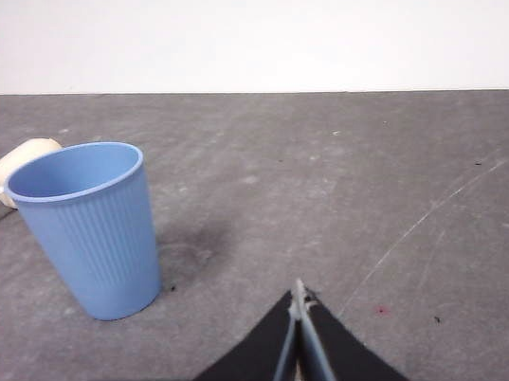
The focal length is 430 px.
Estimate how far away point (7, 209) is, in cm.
45.6
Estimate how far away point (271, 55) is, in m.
0.72
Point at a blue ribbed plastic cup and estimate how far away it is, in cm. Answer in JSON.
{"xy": [80, 196], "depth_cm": 24.4}
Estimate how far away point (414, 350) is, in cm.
26.8
